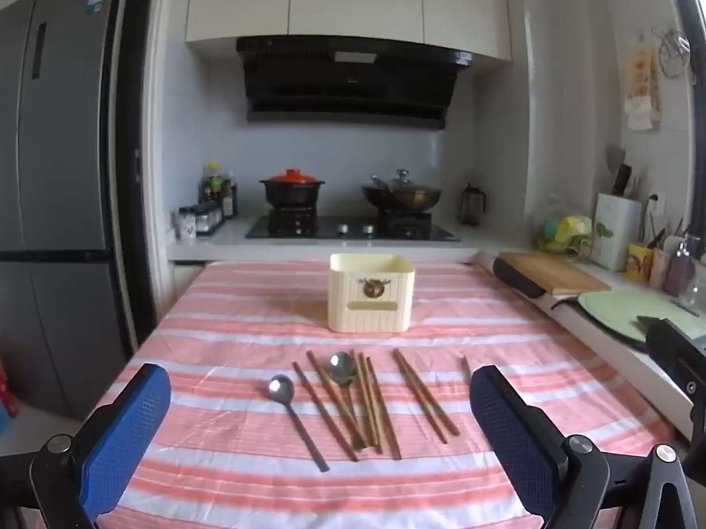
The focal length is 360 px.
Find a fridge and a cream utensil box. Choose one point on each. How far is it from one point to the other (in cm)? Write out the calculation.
Fridge: at (38, 133), depth ≈ 89.1 cm
Cream utensil box: at (371, 288), depth ≈ 65.2 cm
Difference in the image plane ≈ 118.8 cm
Depth difference = 89.1 − 65.2 = 23.9 cm
Distance = √(difference in the image plane² + depth difference²) = √(118.8² + 23.9²) = 121.2 cm
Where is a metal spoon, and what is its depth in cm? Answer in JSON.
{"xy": [281, 384], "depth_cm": 48.4}
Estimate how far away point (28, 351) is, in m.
1.134
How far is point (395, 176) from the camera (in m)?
1.605
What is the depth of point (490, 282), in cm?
95.8
